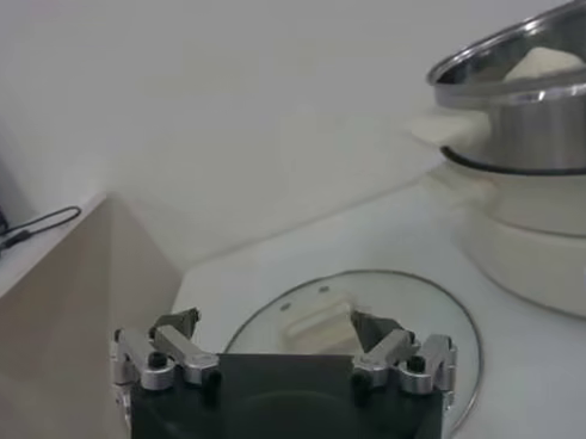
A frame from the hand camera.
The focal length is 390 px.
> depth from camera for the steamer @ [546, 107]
About 11.0 in.
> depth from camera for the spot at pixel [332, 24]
About 23.8 in.
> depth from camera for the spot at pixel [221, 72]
About 24.3 in.
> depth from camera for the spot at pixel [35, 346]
About 30.6 in.
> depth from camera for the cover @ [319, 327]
About 16.0 in.
